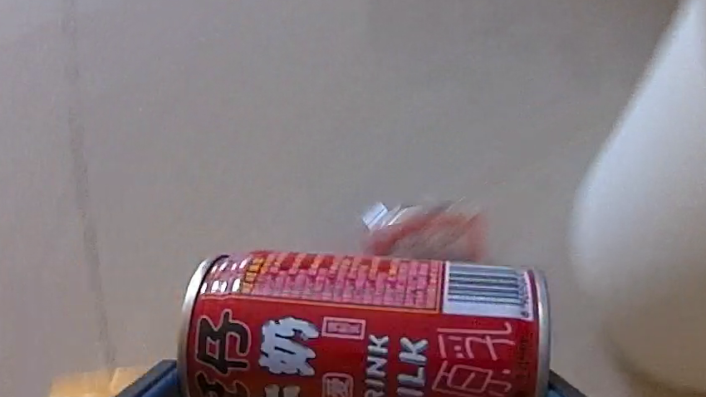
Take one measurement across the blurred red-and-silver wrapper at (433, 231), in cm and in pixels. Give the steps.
Real size ≈ 8.9 cm
Opposite edges: (365, 228), (484, 234)
Size in the image = √((484 - 365)² + (234 - 228)²) = 119 px
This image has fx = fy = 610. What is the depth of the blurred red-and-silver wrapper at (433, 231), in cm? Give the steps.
Depth = focal length × real size / size in the image = 610 × 8.9 / 119 = 45.6 cm
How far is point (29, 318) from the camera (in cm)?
44.0
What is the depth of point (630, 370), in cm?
39.5
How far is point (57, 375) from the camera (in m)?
0.421
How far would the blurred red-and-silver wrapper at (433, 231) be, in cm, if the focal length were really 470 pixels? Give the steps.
Depth = focal length × real size / size in the image = 470 × 8.9 / 119 = 35.2 cm
